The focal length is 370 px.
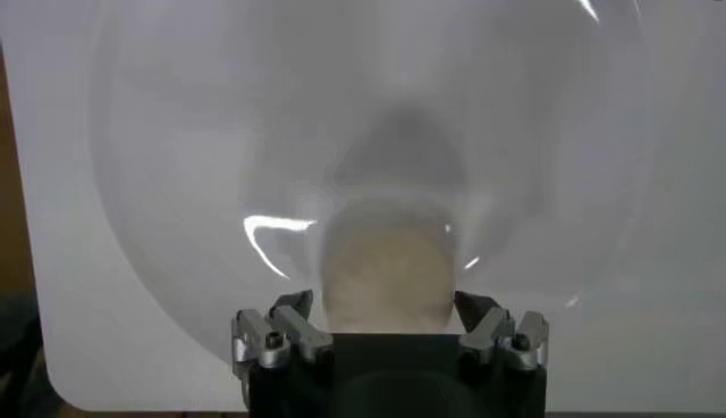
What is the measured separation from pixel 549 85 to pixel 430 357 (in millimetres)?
172

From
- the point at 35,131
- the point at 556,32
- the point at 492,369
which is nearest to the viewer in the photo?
the point at 492,369

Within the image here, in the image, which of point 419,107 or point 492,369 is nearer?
point 492,369

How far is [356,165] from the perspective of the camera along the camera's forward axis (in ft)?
0.77

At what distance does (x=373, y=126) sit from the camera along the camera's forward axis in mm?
230

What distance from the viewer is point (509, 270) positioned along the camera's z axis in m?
0.25

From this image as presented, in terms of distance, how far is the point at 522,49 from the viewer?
0.711 ft

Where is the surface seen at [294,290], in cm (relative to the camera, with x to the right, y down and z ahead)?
(-5.0, 5.5, 25.7)

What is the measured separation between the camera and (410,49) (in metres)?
0.22

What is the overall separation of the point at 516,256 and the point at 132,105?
0.26 metres

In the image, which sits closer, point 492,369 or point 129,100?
point 492,369

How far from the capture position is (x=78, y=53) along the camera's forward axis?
0.23 meters

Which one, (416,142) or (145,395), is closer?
(416,142)

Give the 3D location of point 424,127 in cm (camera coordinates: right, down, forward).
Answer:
(3.6, -5.1, 22.9)

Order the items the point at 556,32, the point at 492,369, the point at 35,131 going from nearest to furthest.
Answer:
1. the point at 492,369
2. the point at 556,32
3. the point at 35,131

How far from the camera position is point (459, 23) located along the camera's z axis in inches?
8.49

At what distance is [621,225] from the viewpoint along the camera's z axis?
24.0 cm

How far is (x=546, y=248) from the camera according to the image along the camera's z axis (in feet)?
0.80

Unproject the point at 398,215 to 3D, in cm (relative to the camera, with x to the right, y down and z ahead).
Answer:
(2.0, 0.3, 23.7)

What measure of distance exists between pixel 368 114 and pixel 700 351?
283mm

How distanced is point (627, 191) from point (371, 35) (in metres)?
0.19

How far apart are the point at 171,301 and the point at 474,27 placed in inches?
9.85

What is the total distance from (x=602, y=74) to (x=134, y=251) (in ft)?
0.99
